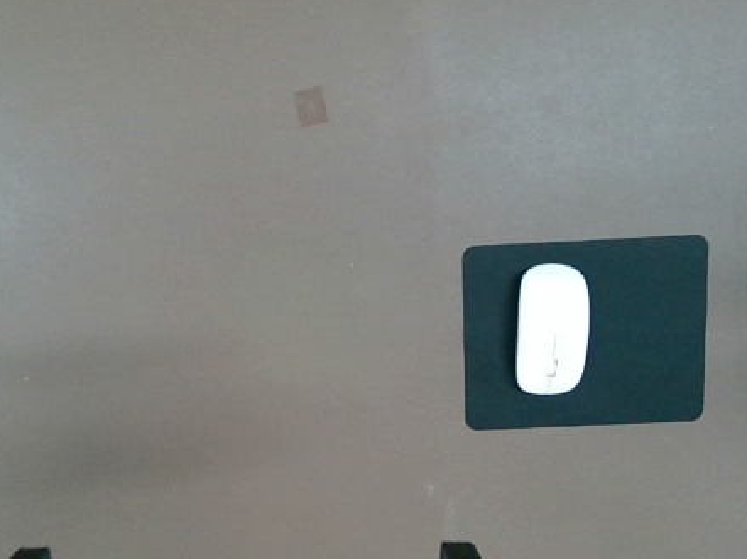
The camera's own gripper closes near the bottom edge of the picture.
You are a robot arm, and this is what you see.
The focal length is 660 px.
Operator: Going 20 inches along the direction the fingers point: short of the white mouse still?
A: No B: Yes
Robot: A
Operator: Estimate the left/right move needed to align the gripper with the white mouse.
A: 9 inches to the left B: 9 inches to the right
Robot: B
